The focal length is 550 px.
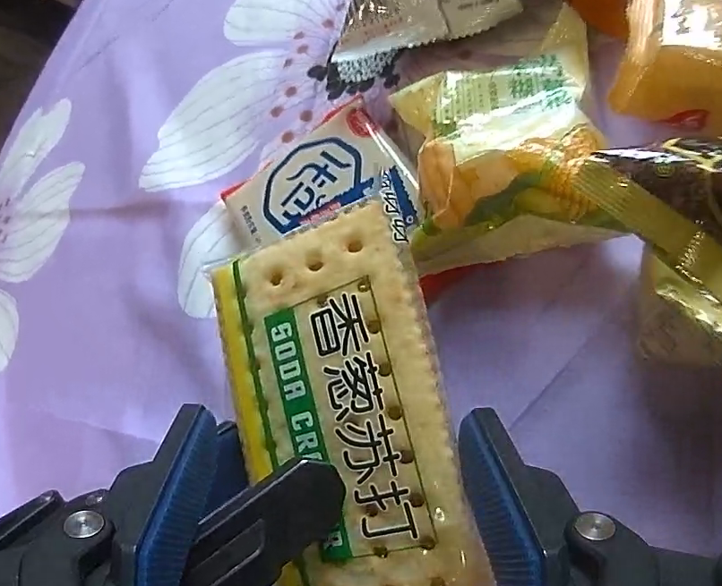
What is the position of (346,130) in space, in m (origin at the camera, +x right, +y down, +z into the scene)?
(-0.005, -0.060, 0.199)

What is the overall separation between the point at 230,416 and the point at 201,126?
0.146m

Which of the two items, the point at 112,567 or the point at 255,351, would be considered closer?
the point at 112,567

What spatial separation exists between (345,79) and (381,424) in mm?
163

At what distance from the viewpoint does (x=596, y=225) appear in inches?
5.44

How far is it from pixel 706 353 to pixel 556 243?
58 mm

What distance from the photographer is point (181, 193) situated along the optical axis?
0.244m

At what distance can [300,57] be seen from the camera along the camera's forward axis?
241mm

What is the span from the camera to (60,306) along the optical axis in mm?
264

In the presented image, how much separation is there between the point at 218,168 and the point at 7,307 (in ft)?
0.572

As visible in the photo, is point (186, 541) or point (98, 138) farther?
point (98, 138)

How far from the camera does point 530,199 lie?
5.60 inches

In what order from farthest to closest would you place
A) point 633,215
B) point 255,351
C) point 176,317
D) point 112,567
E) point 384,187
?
point 176,317 → point 384,187 → point 255,351 → point 633,215 → point 112,567

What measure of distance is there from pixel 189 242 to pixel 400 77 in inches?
4.48

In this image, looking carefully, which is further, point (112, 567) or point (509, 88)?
point (509, 88)

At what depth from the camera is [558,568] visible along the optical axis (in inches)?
2.77

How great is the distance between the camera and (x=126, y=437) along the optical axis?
20.9 cm

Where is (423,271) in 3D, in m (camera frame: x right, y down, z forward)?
(0.019, -0.006, 0.166)

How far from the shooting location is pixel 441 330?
166 millimetres

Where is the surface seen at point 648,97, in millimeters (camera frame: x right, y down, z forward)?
(84, -56, 138)

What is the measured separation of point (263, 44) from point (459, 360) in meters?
0.194

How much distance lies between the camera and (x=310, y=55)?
0.782ft

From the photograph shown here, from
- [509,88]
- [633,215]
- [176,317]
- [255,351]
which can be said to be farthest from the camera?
[176,317]
